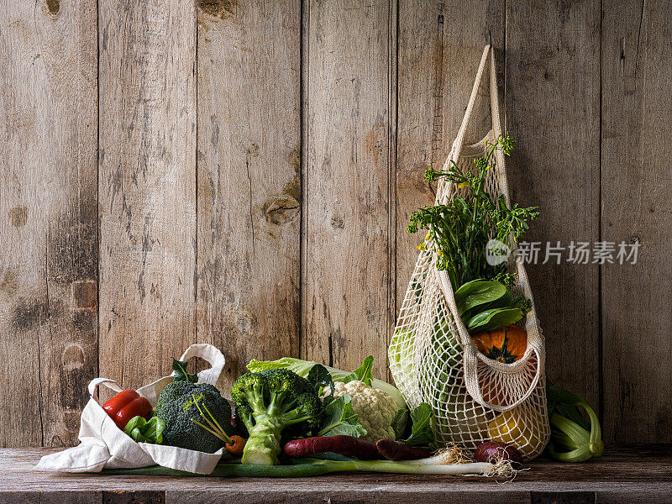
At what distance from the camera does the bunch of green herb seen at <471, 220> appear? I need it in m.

1.322 metres

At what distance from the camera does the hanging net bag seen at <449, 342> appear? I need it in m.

1.248 metres

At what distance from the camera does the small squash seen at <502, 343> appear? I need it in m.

1.272 metres

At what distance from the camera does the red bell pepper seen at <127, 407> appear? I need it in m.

1.268 metres

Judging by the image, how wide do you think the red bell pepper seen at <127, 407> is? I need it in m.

0.083 metres

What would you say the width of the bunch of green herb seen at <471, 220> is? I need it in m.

0.197 metres

